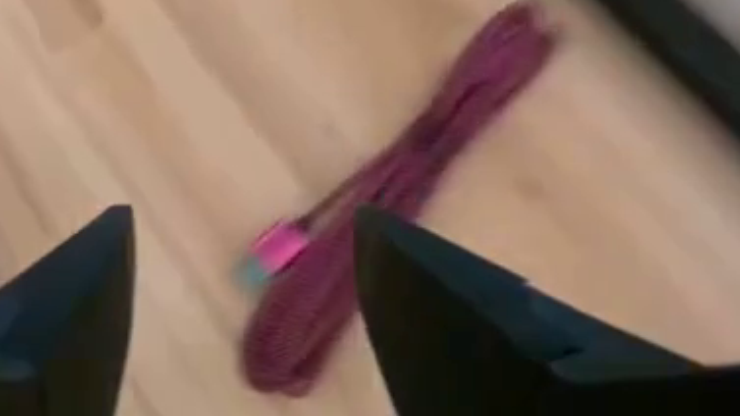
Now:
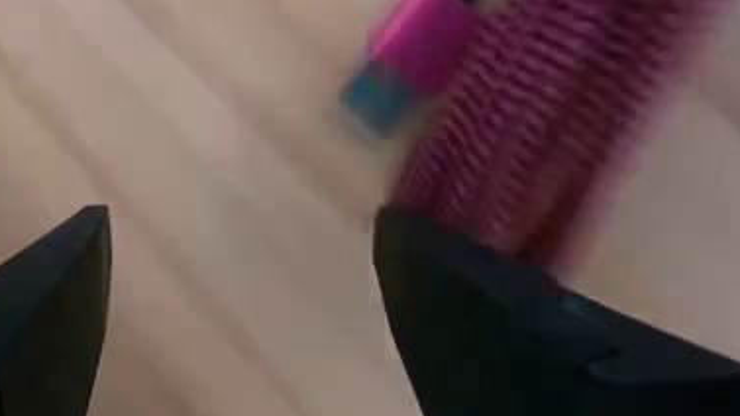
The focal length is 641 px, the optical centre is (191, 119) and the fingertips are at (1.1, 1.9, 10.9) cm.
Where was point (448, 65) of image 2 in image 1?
[287, 263]
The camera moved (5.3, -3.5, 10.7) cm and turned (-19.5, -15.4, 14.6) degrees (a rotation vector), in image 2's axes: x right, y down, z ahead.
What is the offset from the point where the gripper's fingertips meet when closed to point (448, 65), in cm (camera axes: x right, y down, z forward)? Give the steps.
In image 1: (287, 263)
Lens distortion: small
Corrected for the turn = (287, 263) rotated by (19.5, 15.4, -14.6) degrees = (481, -9)
Parallax in y = -9 - 65 = -74 px
Pixels from centre = -9 - 119 = -128 px
Depth = (focal length × move down - pixels from centre × move ahead) / parallax = (641 × (-3.5) - (-128) × 10.7) / (-74) = (-2243.5 - (-1369.6)) / (-74) = -873.9 / (-74) = 11.8 cm
Right of the camera = (x - centre x) × depth / focal length = (448 - 191) × 11.8 / 641 = 4.7 cm
Down from the camera = (y - centre y) × depth / focal length = (65 - 119) × 11.8 / 641 = -1.0 cm
From the fingertips = (right, down, depth) - fingertips = (4.7, -1.0, 11.8) - (1.1, 1.9, 10.9) = (3.6, -2.9, 0.9) cm
Between the fingers? no
